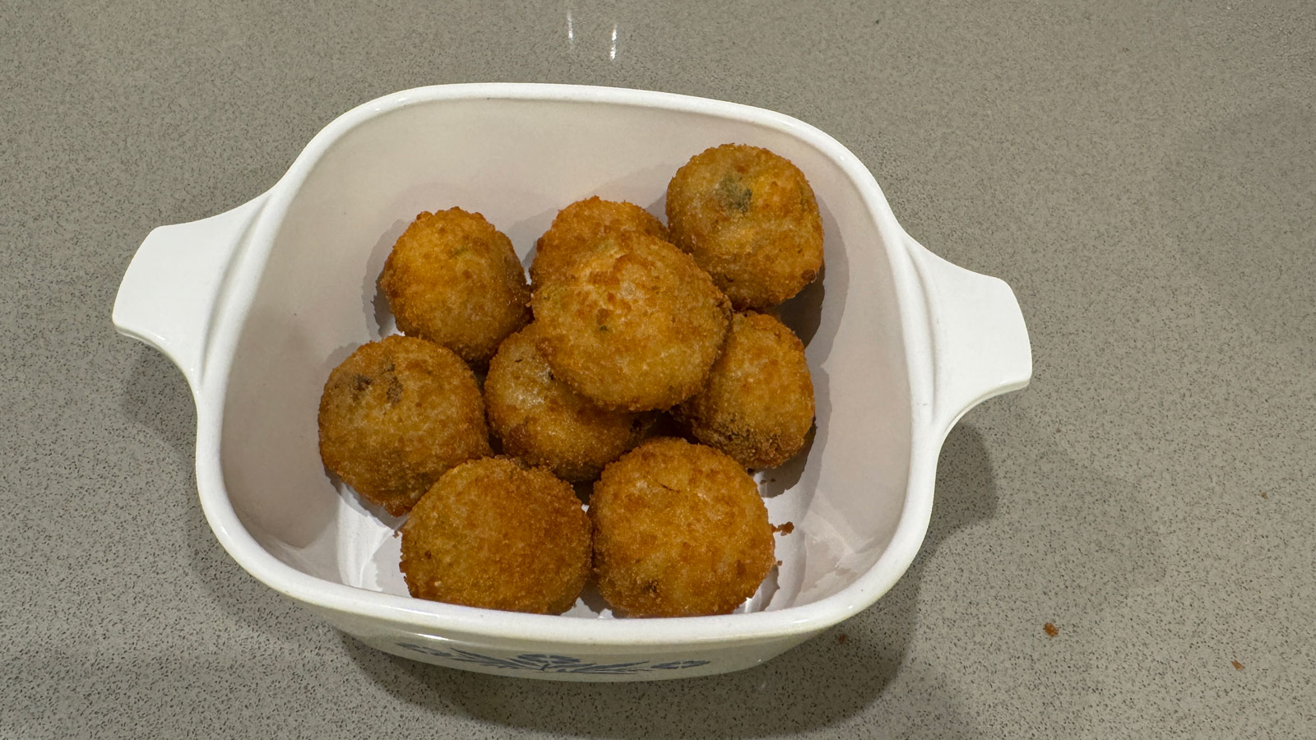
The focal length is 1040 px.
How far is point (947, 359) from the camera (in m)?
0.236
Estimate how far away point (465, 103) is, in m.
0.277
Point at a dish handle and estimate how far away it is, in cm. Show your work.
Pixel: (182, 286)
Endpoints: (150, 344), (266, 194)
Apparent size = √((266 - 150)² + (344 - 194)²) = 190 px
Physical size ≈ 4.3 cm
Distance = focal length × physical size / apparent size = 1040 × 4.3 / 190 = 23.5 cm
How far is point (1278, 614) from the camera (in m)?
0.299
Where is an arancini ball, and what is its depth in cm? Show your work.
Pixel: (632, 326)
Endpoints: (539, 328), (729, 317)
Apparent size = √((729 - 539)² + (328 - 317)²) = 190 px
Physical size ≈ 4.4 cm
Distance = focal length × physical size / apparent size = 1040 × 4.4 / 190 = 24.1 cm
